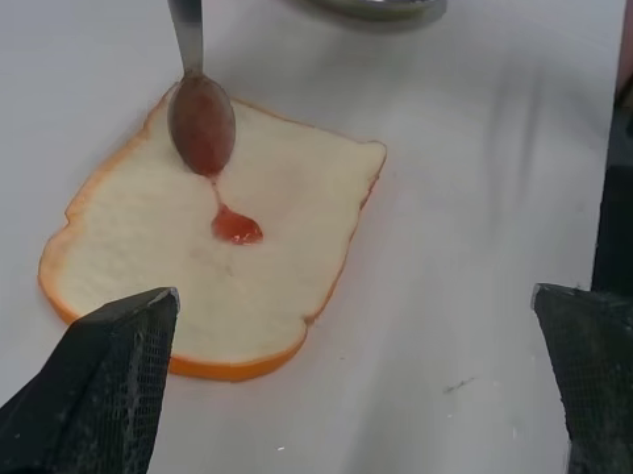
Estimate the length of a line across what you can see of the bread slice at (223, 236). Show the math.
True span: about 12.0 cm
Edges: (86, 181), (335, 281)
Apparent span = sqrt((335 - 86)^2 + (281 - 181)^2) = 268 px
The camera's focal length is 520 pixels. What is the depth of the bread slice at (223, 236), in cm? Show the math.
Distance = focal length * true span / apparent span = 520 * 12.0 / 268 = 23.3 cm
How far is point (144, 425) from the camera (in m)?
0.08
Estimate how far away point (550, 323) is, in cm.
9.7
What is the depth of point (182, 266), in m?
0.21
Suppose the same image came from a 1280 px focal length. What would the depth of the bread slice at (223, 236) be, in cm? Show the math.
Distance = focal length * true span / apparent span = 1280 * 12.0 / 268 = 57.3 cm
